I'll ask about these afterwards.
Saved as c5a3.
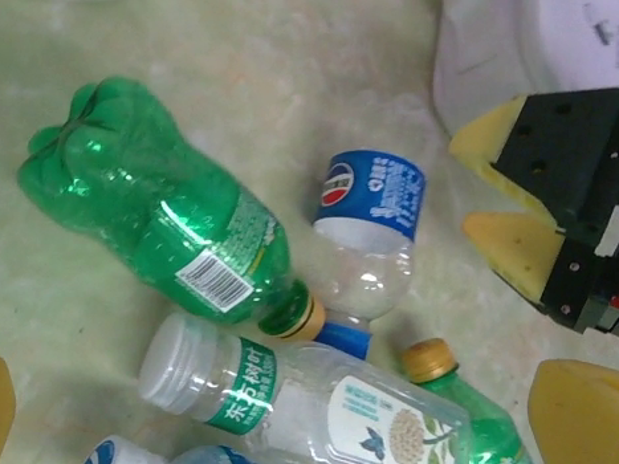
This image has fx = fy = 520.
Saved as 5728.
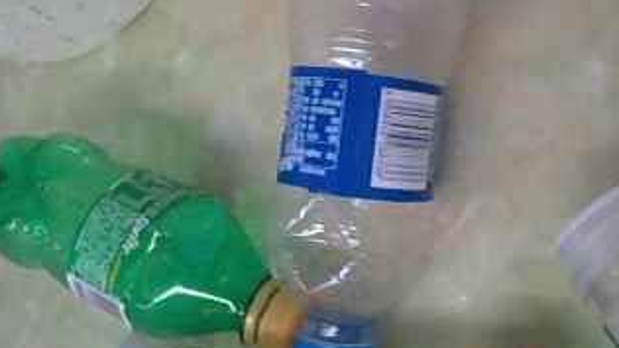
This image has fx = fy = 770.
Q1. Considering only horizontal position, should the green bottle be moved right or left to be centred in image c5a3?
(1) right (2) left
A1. 1

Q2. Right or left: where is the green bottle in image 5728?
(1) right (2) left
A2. 2

